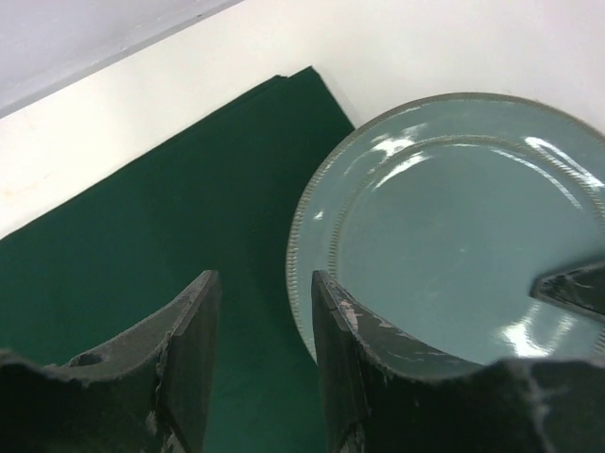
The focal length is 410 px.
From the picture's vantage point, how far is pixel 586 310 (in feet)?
0.799

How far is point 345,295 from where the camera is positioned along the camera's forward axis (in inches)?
4.53

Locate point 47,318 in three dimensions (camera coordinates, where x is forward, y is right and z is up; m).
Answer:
(0.357, -0.235, -0.085)

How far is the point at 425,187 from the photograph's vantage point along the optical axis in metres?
0.270

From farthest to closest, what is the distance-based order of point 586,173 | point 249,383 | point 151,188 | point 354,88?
point 354,88 → point 151,188 → point 249,383 → point 586,173

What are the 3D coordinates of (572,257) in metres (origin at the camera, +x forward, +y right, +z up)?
(0.255, 0.160, -0.018)

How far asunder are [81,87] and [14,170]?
11.2 centimetres

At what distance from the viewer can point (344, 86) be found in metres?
0.409

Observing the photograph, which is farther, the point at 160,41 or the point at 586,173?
the point at 160,41

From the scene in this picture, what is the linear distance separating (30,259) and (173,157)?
168 mm

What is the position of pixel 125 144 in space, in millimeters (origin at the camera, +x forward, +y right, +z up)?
(401, -180, 83)

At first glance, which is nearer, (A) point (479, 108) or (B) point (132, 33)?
(A) point (479, 108)

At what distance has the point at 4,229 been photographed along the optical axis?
1.256ft

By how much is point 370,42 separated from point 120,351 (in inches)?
16.42

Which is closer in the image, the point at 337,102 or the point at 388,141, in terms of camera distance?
the point at 388,141

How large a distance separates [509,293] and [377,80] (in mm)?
244

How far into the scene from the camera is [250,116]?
39.5 centimetres

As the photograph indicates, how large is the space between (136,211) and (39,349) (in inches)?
6.00

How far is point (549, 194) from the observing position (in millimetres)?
262

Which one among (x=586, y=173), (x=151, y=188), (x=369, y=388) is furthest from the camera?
(x=151, y=188)

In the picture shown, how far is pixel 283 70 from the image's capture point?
1.365ft

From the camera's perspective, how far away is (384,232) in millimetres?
271

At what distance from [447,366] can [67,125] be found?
454 mm
